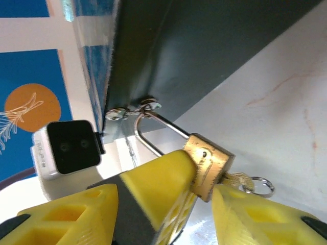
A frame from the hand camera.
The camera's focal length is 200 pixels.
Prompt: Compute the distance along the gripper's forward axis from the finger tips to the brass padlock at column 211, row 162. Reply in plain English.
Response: Approximately 0.6 inches.

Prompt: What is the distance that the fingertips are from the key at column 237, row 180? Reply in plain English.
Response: Roughly 1.5 inches.

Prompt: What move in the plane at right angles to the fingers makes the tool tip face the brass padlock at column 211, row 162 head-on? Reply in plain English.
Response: Shift 0.9 inches right and 0.2 inches up.

